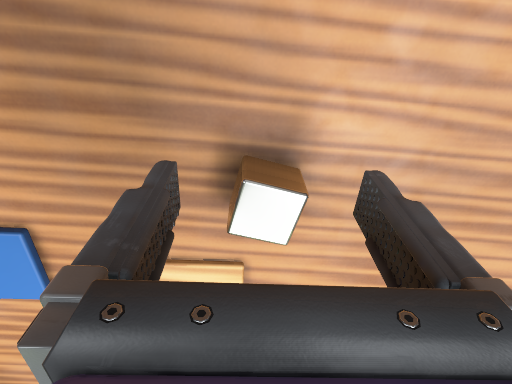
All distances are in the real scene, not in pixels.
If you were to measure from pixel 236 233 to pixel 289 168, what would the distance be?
60 mm

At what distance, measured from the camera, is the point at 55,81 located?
0.183 meters

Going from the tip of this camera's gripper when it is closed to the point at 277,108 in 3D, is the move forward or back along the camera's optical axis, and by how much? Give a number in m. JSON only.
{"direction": "forward", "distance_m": 0.040}

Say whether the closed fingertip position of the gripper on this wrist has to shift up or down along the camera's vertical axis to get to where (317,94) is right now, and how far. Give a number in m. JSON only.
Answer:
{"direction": "up", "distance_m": 0.062}

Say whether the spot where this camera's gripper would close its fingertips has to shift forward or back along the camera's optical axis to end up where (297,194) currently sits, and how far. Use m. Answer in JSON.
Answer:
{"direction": "forward", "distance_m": 0.029}

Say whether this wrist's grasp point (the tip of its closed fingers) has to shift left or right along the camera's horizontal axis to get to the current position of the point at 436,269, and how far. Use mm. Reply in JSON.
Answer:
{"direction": "right", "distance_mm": 48}

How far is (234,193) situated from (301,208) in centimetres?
4.8

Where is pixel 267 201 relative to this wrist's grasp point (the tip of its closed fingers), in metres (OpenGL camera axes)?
(0.000, -0.008, -0.030)

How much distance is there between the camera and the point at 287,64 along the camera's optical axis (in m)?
0.180

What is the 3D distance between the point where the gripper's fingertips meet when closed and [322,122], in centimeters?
7.6

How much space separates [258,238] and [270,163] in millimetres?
54

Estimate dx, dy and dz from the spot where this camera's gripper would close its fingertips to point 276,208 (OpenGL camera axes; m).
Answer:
(0.006, -0.012, -0.033)

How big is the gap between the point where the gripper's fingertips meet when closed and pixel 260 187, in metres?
0.026

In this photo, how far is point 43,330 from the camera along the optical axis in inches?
2.54

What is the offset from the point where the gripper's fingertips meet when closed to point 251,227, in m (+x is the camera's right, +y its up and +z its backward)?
(-0.010, -0.025, -0.041)

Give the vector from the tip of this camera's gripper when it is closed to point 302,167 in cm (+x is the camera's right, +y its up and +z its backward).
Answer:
(2.7, 1.7, -6.3)

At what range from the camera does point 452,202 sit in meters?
0.235

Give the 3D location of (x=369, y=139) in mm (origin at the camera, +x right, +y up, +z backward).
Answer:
(81, 37, -206)

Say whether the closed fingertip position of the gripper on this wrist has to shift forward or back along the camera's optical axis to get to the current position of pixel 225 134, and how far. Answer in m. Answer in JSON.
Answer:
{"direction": "forward", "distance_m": 0.049}

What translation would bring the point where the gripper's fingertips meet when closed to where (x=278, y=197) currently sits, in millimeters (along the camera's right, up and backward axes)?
(7, -5, -29)
